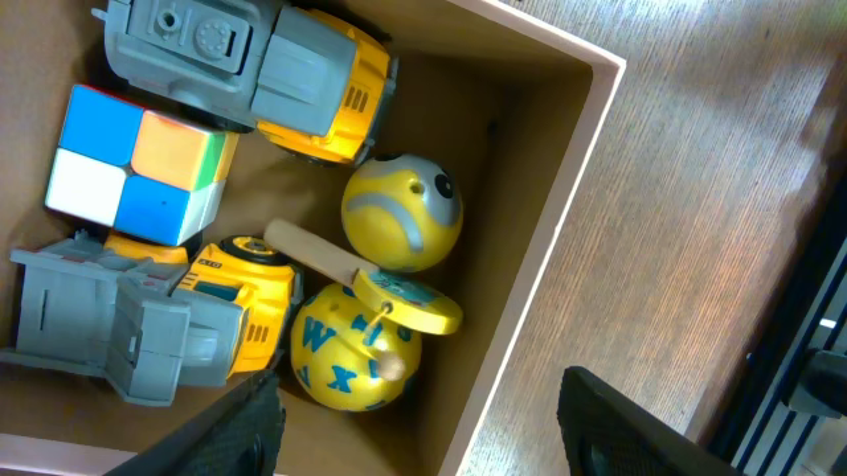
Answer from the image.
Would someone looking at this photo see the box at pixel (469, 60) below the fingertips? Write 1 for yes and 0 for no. 0
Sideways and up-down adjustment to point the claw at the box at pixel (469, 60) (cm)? 2.0 cm to the right; 6.0 cm up
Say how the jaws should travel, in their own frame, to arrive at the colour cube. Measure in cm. 11.0 cm to the left; 2.6 cm up; 9.1 cm forward
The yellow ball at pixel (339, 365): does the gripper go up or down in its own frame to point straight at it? down
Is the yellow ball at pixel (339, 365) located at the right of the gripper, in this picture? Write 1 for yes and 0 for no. 0
